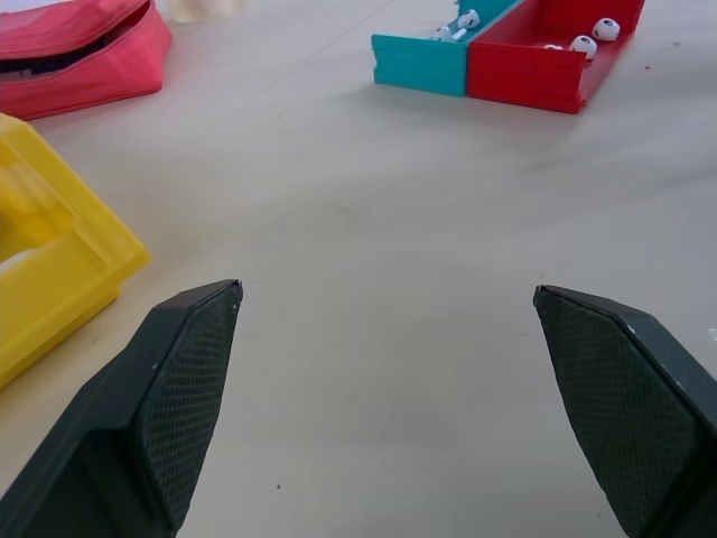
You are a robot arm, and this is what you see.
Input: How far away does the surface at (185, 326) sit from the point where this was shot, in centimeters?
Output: 7.1 centimeters
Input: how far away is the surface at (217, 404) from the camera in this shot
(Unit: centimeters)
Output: 8.7 centimeters
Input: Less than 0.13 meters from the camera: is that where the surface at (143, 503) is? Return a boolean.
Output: true
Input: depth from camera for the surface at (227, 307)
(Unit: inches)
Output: 3.7 inches
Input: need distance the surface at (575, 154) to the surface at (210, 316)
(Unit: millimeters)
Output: 241 millimeters
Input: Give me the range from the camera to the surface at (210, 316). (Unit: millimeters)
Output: 82 millimeters
